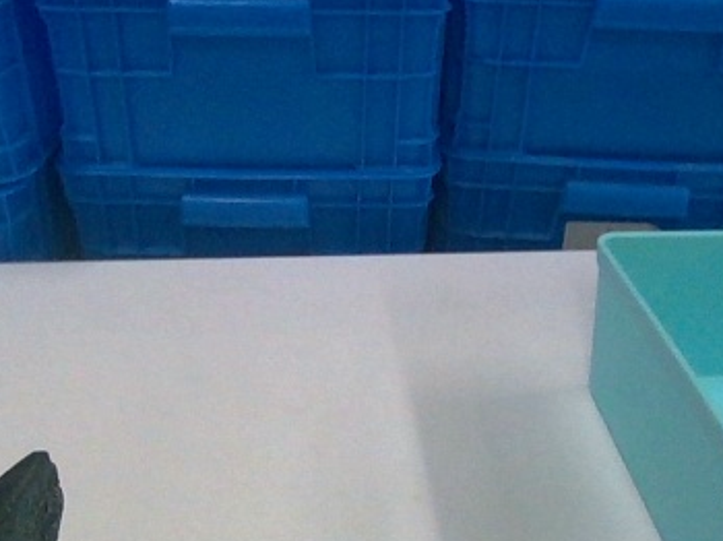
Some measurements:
Which of the spot at (391, 459) and the blue box at (670, 368) is at the front, depth-wise? the blue box at (670, 368)
From this vantage point, how far off is the spot at (232, 174)? (in centimeters) approximately 67.2 centimeters
Which is the closer of the two, the spot at (420, 155) or the spot at (457, 442)? the spot at (457, 442)
Verify: the spot at (614, 304) has smaller depth from the camera than the spot at (104, 77). True or false? true
Using depth, how far is the blue box at (670, 368) from the spot at (391, 459)? (in centimeters) approximately 15.7 centimeters
depth from camera for the spot at (680, 380)
(in centimeters) approximately 36.7 centimeters
